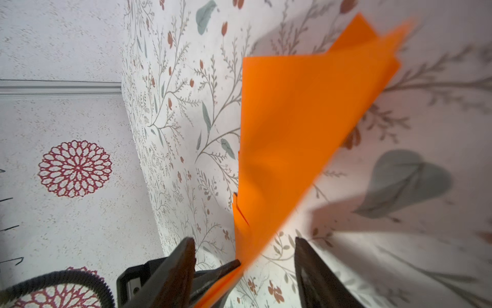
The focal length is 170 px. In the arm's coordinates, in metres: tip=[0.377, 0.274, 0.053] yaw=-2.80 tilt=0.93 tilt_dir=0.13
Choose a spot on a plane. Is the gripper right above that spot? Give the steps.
Plane: pixel (292, 119)
Spot straight below the gripper: (283, 221)
Gap right in the picture ≈ 0.003 m
Gap up in the picture ≈ 0.064 m
Picture right, in the arm's axes = (cos(yaw), sin(yaw)) = (cos(-2.80), sin(-2.80)) = (-0.942, -0.335)
Picture up, in the arm's axes = (-sin(yaw), cos(yaw)) = (0.335, -0.942)
Move = gap right · picture right + gap up · picture up = 0.003 · (-0.942, -0.335) + 0.064 · (0.335, -0.942) = (0.019, -0.061) m
Target = tip + move = (0.377, 0.274) + (0.019, -0.061) = (0.396, 0.213) m
Distance to move = √(0.019² + (-0.061)²) = 0.064 m
Lined up (within 0.02 m)? 0.064 ≥ 0.02, so no
